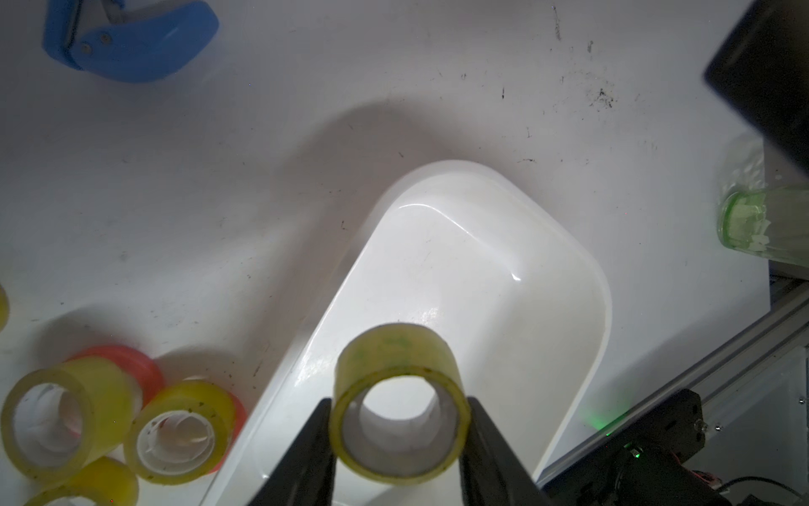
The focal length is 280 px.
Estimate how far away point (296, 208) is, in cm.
17.7
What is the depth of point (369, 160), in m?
0.184
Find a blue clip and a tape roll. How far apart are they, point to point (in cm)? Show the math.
Blue clip: pixel (141, 49), depth ≈ 13.2 cm
Tape roll: pixel (434, 443), depth ≈ 8.7 cm
Offset across the image ≈ 19.4 cm
Depth offset = 13.2 - 8.7 = 4.5 cm
Straight-line distance = √(offset across the image² + depth offset²) = √(19.4² + 4.5²) = 19.9 cm
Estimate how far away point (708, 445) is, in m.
0.321
